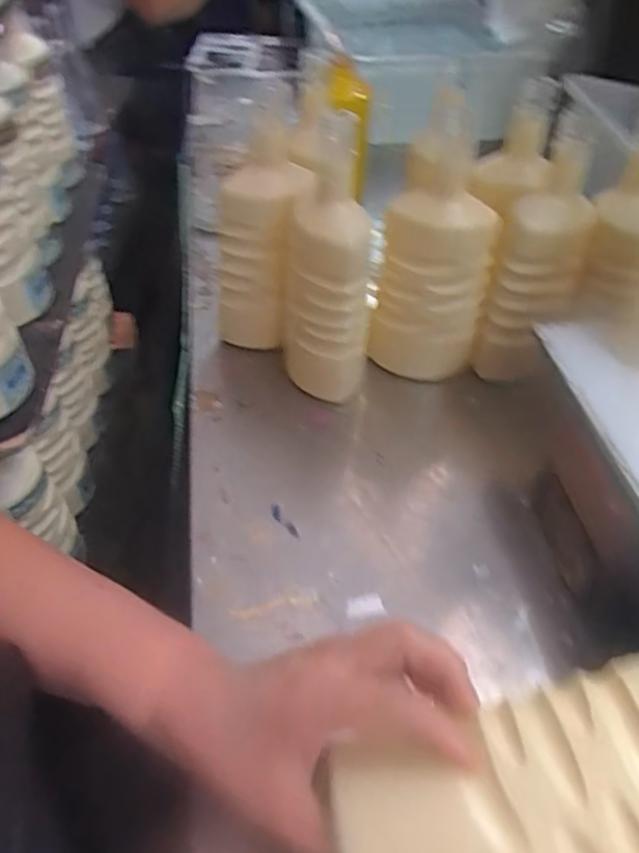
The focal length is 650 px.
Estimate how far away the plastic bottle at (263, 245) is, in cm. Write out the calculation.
Endpoints: (280, 118), (234, 346)
Actual span ≈ 22.2 cm
Span in pixels = sqrt((280 - 234)^2 + (346 - 118)^2) = 233 px
Distance from the camera = focal length * actual span / span in pixels = 650 * 22.2 / 233 = 61.9 cm
